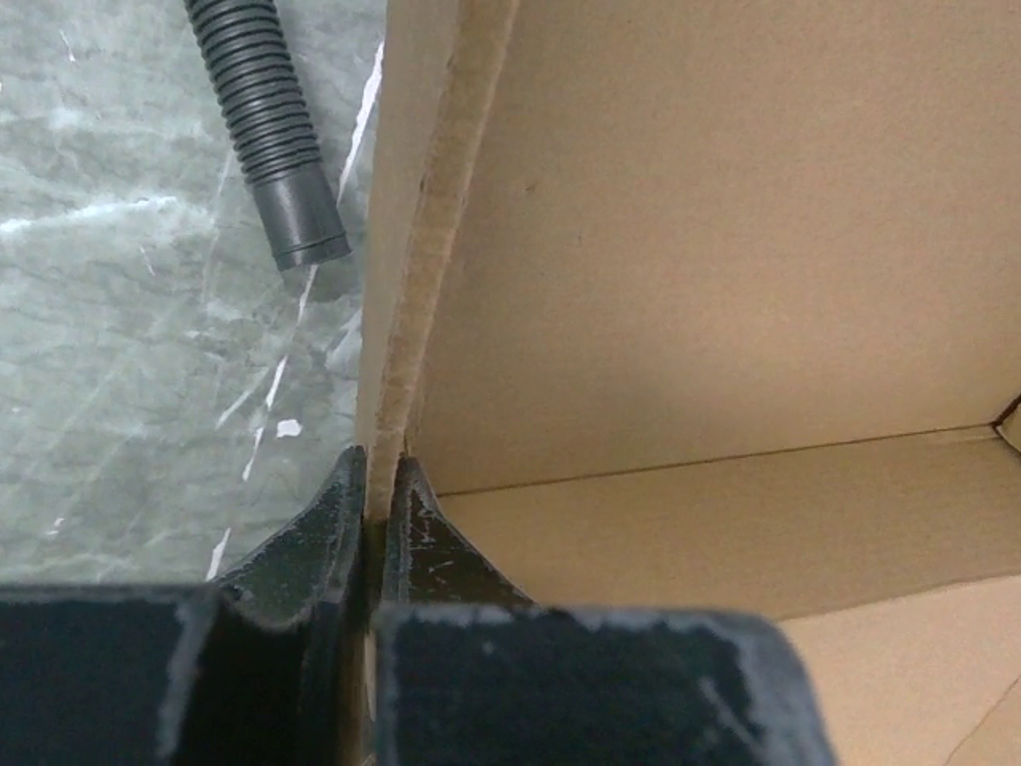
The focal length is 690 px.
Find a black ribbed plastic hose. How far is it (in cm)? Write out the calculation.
Position in the image: (251, 78)
Opposite edges: (233, 138), (309, 113)
Apparent size = √((309 − 233)² + (138 − 113)²) = 80 px
Actual size ≈ 2.3 cm
Depth = focal length × actual size / apparent size = 690 × 2.3 / 80 = 19.8 cm
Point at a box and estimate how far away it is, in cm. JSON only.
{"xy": [729, 311], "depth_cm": 18.6}
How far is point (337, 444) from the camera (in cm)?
23.3
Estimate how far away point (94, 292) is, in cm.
20.3
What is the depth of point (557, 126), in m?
0.140
